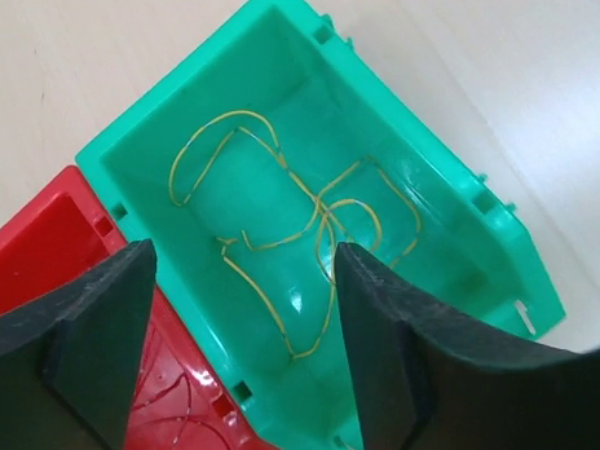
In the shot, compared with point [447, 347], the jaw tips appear higher.
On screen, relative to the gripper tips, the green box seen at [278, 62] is higher.
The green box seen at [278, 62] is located 0.126m from the end effector's fingertips.
